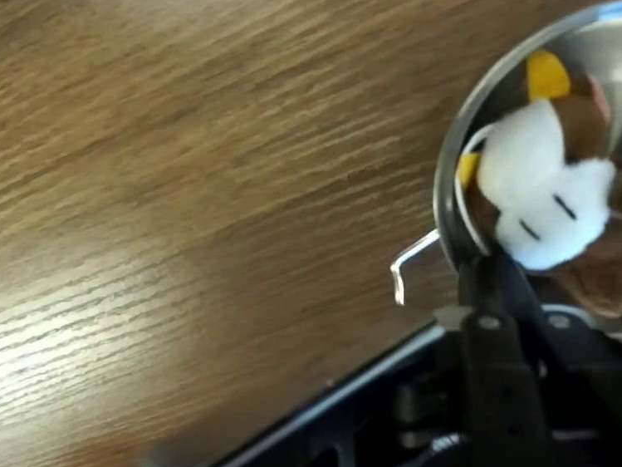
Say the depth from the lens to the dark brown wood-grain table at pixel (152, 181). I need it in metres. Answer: It's roughly 0.206 m from the lens.
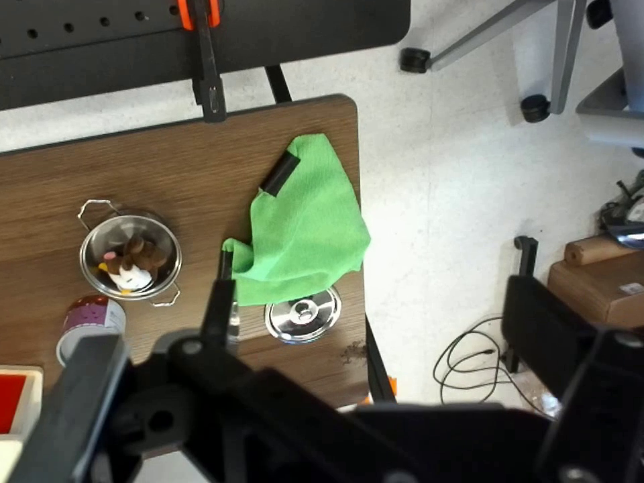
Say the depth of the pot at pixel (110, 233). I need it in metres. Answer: It's roughly 0.486 m from the lens.
